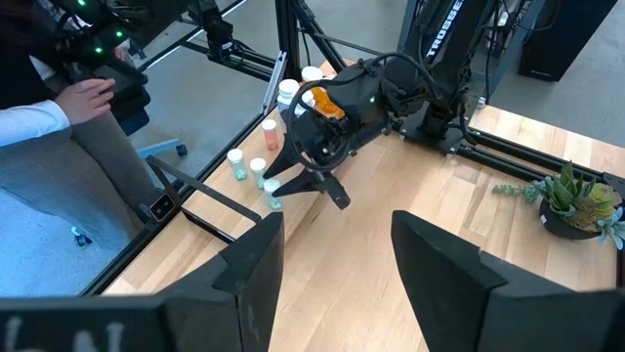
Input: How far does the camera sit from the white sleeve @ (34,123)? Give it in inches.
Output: 23.5 inches
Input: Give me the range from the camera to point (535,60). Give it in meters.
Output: 2.084 meters
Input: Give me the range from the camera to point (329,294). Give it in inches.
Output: 19.9 inches
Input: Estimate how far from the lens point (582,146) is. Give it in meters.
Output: 0.674 meters
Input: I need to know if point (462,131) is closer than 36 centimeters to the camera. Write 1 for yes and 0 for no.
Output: 0
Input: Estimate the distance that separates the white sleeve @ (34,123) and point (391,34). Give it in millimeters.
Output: 2459 millimeters
